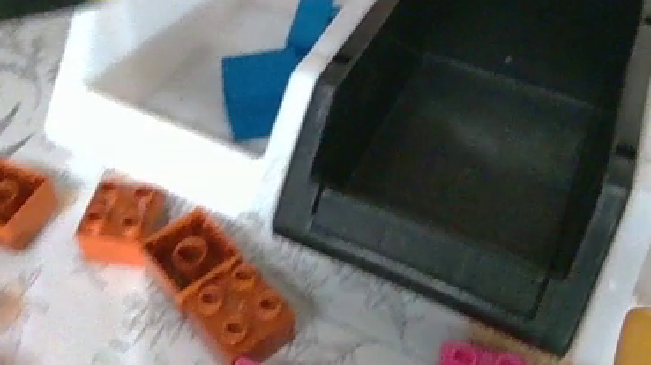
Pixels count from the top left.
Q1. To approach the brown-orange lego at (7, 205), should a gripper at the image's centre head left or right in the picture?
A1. Left.

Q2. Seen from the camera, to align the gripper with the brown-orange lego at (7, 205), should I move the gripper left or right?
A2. Left.

